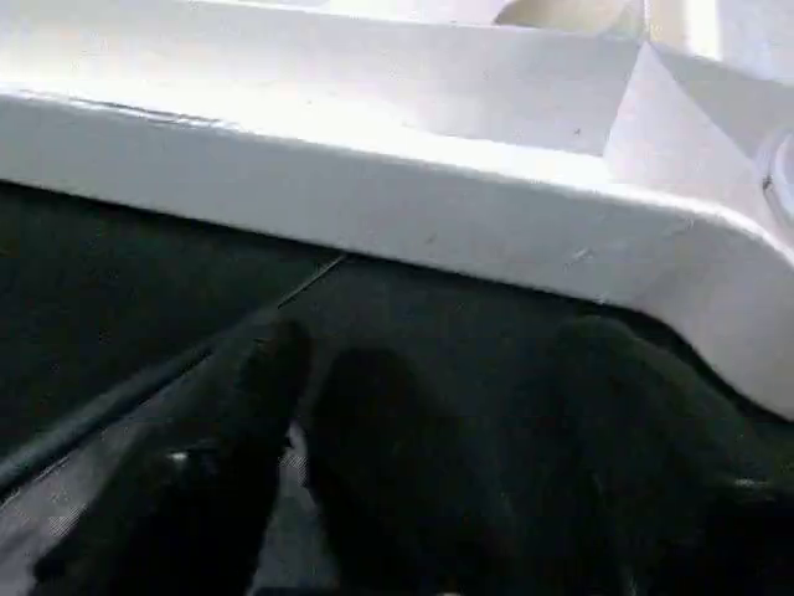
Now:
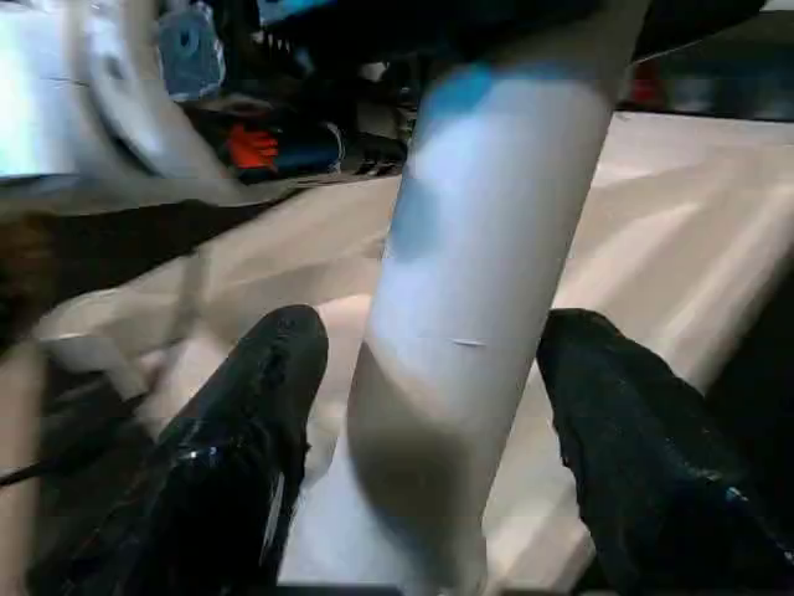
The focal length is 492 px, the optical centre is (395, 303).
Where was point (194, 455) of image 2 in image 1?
on the gripper
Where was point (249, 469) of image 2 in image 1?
on the gripper
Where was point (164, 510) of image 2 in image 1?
on the gripper
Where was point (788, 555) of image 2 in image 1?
on the gripper
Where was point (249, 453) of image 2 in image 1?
on the gripper
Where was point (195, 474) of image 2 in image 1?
on the gripper
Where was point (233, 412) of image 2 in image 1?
on the gripper
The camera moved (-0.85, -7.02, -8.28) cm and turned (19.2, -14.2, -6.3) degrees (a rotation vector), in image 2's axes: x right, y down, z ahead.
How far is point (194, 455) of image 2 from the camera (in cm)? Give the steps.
Same point in image 1: it moves with the camera, so can't triangulate
Depth by eye ≈ 6.2 cm
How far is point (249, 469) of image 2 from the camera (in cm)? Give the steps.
Same point in image 1: it moves with the camera, so can't triangulate
Depth by eye ≈ 6.8 cm
